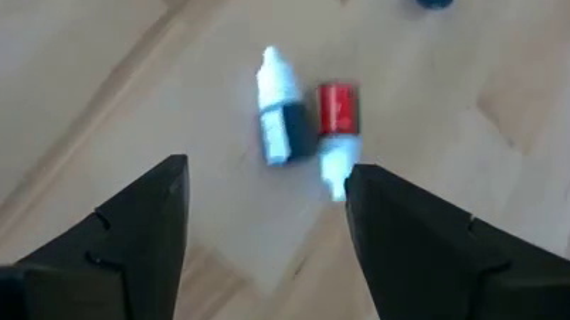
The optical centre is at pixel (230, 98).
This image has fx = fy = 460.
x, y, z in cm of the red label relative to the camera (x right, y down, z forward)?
(4.8, -0.2, 20.4)
